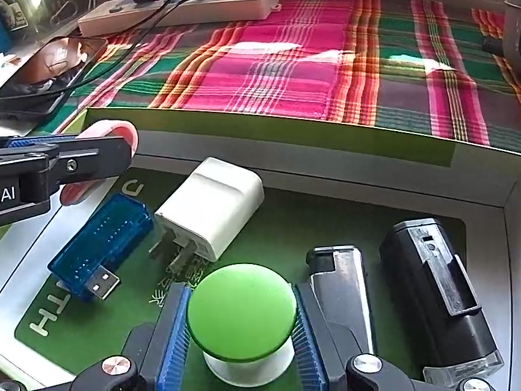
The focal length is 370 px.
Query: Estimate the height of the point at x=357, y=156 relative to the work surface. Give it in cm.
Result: Relative to the work surface, the height of the point at x=357, y=156 is 2 cm.
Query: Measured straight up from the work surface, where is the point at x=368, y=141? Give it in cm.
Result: Relative to the work surface, the height of the point at x=368, y=141 is 3 cm.
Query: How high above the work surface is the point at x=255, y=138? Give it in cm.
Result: Relative to the work surface, the height of the point at x=255, y=138 is 2 cm.
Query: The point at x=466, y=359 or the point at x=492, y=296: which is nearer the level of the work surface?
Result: The one that's lower is the point at x=492, y=296.
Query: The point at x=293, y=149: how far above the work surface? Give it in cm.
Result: Relative to the work surface, the height of the point at x=293, y=149 is 2 cm.
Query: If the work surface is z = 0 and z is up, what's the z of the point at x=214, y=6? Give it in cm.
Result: The point at x=214, y=6 is 2 cm above the work surface.
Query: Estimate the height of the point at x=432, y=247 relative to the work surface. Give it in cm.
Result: Relative to the work surface, the height of the point at x=432, y=247 is 2 cm.
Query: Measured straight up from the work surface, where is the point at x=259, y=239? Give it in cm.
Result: The point at x=259, y=239 is 0 cm above the work surface.
